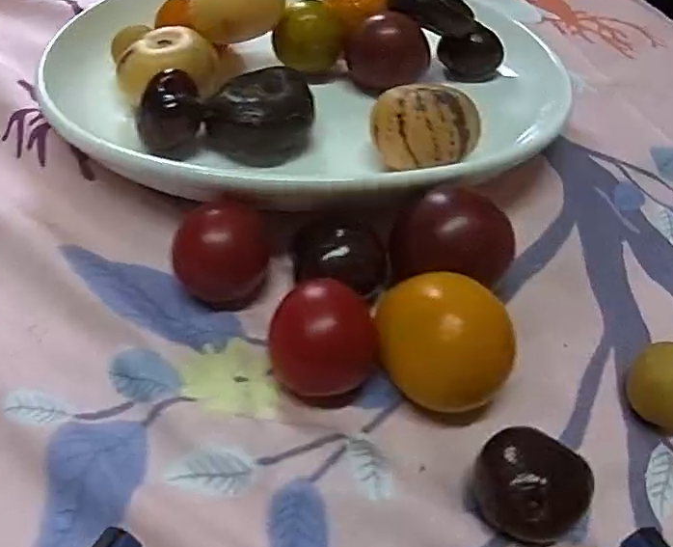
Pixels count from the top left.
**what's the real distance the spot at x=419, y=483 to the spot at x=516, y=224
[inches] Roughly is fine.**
The distance is about 5 in.

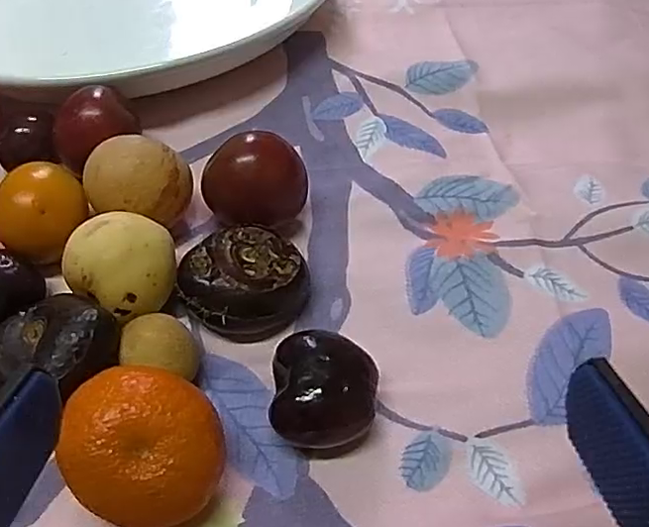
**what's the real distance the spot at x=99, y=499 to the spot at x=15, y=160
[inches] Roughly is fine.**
The distance is about 6 in.

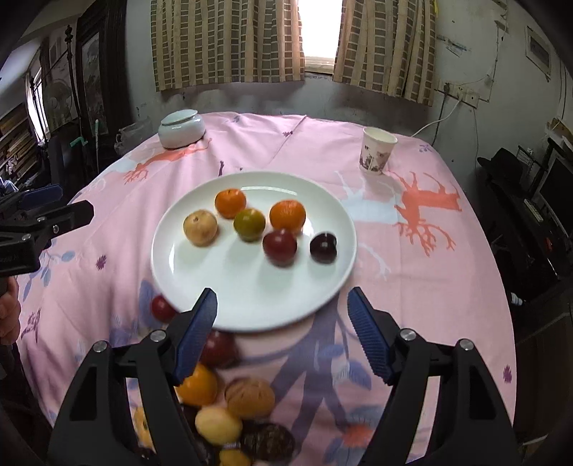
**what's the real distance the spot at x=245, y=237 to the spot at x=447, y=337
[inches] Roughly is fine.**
The distance is about 11 in.

